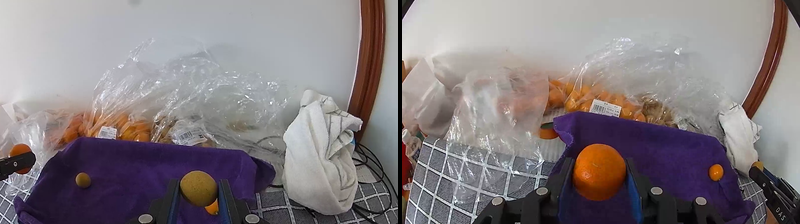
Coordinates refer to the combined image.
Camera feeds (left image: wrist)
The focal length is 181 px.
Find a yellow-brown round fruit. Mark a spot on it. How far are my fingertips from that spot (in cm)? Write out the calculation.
Where the fingertips would meet: at (200, 188), depth ≈ 12.9 cm
Yellow-brown round fruit: at (199, 187), depth ≈ 11.0 cm
Ahead = object depth - fingertip depth = 11.0 - 12.9 = -1.9 cm
Right of the fingertips ≈ -0.1 cm
Down from the fingertips ≈ -0.6 cm
Straight-line distance = √(ahead² + right² + down²) = √((-1.9)² + (-0.1)² + (-0.6)²) = 2.0 cm
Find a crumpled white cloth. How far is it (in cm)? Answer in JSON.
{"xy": [322, 164], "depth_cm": 19.6}
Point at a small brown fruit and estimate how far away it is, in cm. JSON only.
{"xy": [83, 180], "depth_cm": 24.4}
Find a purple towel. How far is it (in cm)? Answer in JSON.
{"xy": [136, 167], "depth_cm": 29.7}
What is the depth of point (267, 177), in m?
0.26
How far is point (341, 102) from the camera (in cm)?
38.4
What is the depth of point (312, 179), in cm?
19.7
